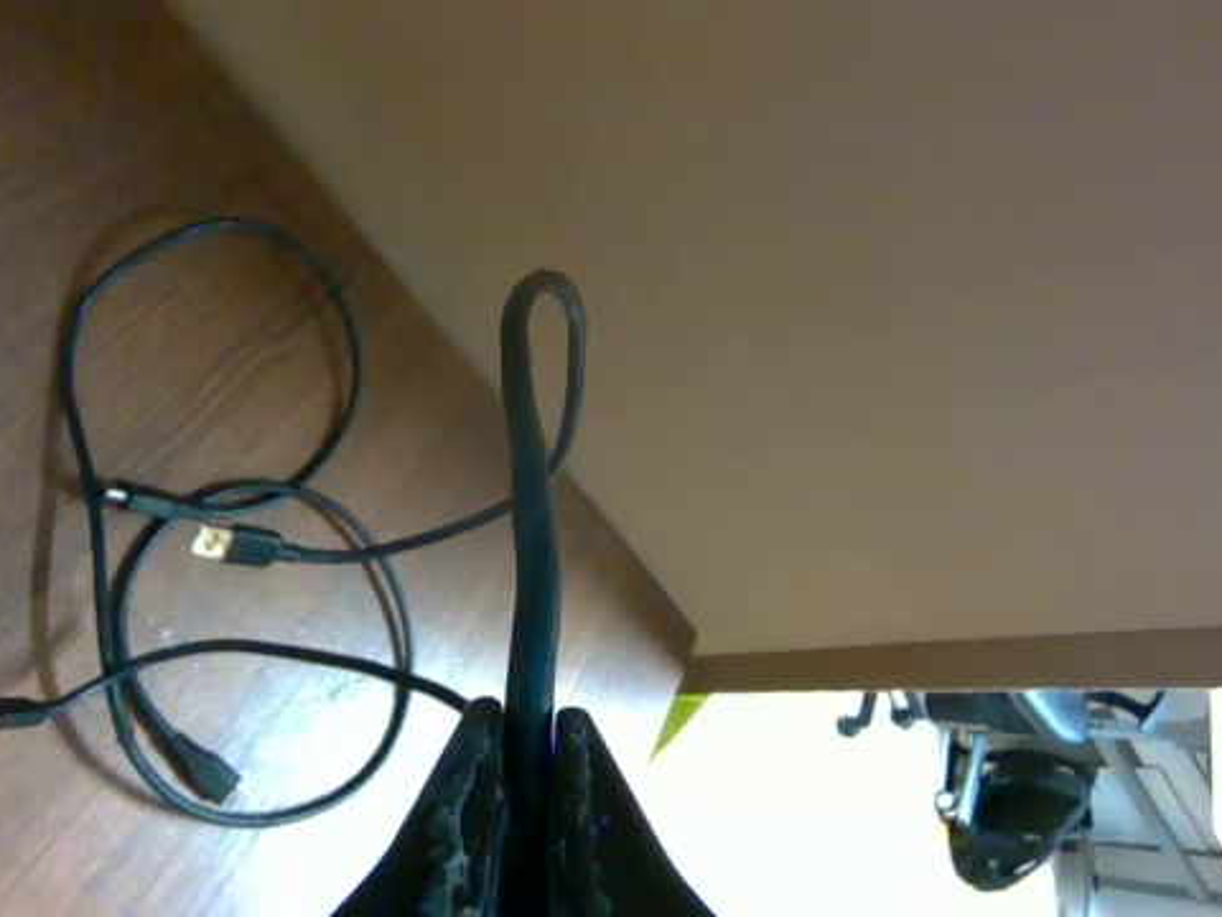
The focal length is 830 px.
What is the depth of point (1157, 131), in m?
0.33
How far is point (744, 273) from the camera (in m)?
0.45
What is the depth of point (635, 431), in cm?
56.2
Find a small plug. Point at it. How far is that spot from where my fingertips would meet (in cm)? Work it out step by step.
Where the fingertips would meet: at (536, 758), depth ≈ 9.5 cm
Small plug: at (202, 767), depth ≈ 38.7 cm
Forward = object depth − fingertip depth = 38.7 − 9.5 = 29.2 cm
Right of the fingertips ≈ -15.8 cm
Down from the fingertips ≈ 11.2 cm
Total distance = √(forward² + right² + down²) = √(29.2² + (-15.8)² + 11.2²) = 35.0 cm
